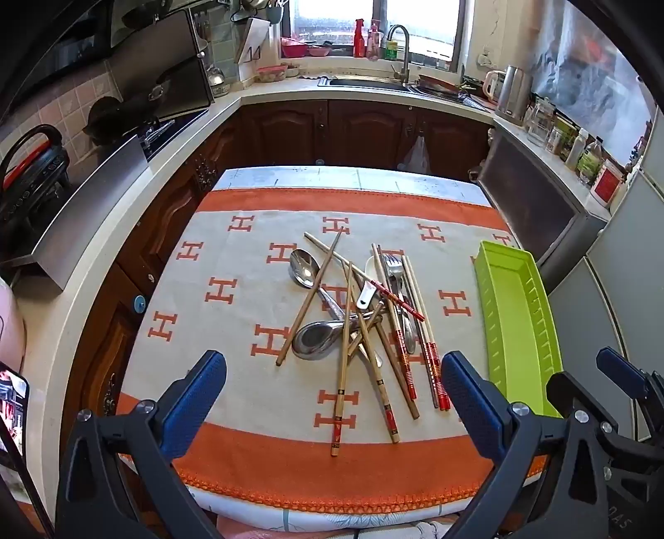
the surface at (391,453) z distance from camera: 0.23 meters
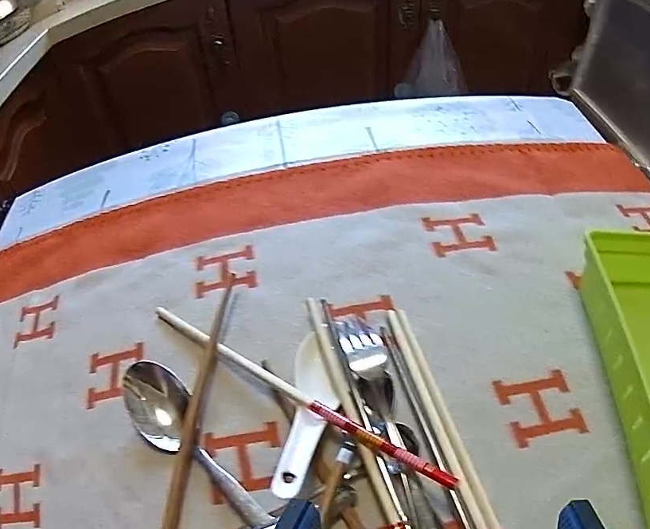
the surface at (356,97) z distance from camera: 1.02 meters
